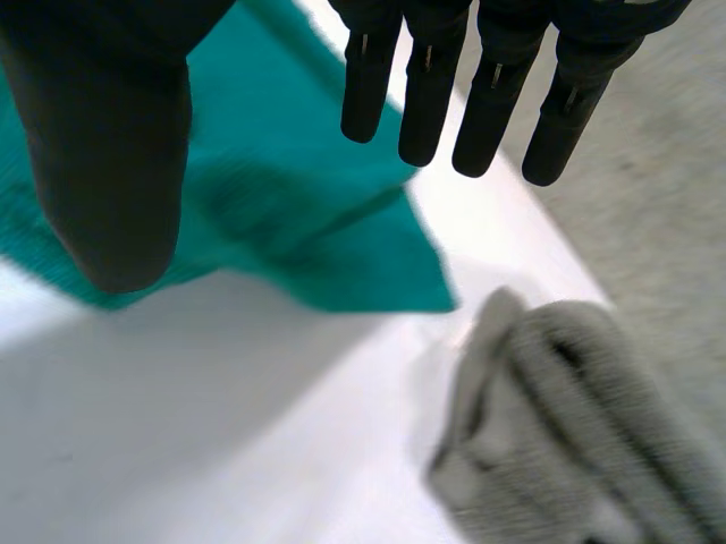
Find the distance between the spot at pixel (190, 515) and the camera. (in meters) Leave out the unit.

0.147

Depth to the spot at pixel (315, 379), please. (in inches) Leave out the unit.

8.2

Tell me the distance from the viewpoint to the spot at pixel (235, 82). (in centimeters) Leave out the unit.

27.7

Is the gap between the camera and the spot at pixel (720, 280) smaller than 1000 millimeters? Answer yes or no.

yes

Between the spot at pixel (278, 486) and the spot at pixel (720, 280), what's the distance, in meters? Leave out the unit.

0.566

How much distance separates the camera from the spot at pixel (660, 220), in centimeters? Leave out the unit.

52.4

